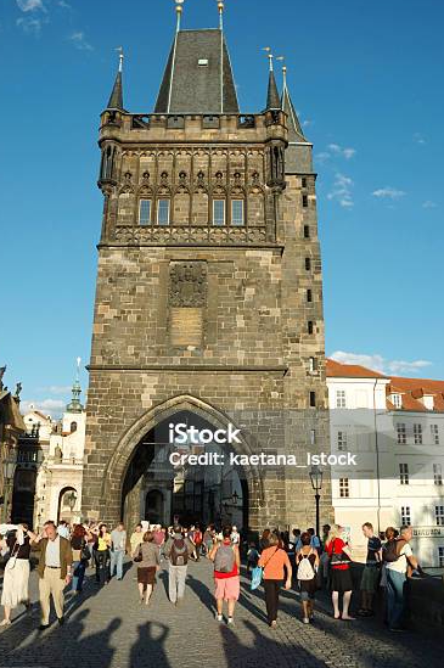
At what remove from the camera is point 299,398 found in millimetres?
25847

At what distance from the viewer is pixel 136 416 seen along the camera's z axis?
70.6 ft

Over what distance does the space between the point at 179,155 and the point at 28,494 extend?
4659cm

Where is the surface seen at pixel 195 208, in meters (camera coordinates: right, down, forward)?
(-1.00, -4.69, 23.94)

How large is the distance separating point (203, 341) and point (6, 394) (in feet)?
56.2

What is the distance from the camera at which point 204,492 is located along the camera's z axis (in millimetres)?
56738

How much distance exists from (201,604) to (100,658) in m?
4.97

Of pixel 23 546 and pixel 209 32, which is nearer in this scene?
pixel 23 546

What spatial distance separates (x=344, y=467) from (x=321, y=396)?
12.4 m

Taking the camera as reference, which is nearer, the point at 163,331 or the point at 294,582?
the point at 294,582

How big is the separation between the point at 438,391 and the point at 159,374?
28.3 metres

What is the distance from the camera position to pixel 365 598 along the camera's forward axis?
1015cm

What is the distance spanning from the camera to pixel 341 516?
3539 cm

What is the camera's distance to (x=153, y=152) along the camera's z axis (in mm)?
24613

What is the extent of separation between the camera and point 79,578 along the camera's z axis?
12.3 metres

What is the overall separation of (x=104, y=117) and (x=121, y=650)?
854 inches

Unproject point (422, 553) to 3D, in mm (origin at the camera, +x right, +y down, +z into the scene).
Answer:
(11578, 12627, 37591)

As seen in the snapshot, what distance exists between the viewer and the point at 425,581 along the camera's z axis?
339 inches

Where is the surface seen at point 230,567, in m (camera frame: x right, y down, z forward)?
(0.12, 3.33, 9.24)

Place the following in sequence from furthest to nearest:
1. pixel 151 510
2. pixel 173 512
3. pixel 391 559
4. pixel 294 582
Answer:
1. pixel 173 512
2. pixel 151 510
3. pixel 294 582
4. pixel 391 559

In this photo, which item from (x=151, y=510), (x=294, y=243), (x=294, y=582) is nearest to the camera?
(x=294, y=582)

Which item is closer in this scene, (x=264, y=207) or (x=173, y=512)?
(x=264, y=207)

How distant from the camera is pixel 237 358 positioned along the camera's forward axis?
2221 cm
